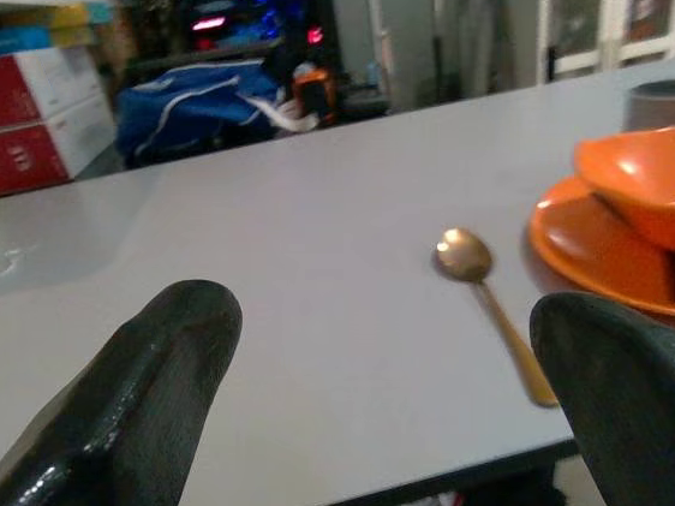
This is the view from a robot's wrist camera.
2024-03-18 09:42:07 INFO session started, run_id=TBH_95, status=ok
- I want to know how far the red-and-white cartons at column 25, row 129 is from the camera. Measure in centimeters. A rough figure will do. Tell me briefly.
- Close to 83 centimetres.
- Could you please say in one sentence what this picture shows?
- The picture shows a gripper's view of a light-coloured table with a gold-coloured spoon and some orange dishes on it, in front of a cluttered background.
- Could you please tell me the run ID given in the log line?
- The run ID is TBH_95.
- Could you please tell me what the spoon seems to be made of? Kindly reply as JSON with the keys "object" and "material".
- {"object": "spoon", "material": "metal"}
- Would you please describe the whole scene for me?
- A gold-coloured spoon lies on a pale tabletop, with orange dishes to its right and two dark gripper fingers in the foreground. Behind the table, the blurry background holds red-and-white boxes, a blue bag and some glowing red and blue lights.
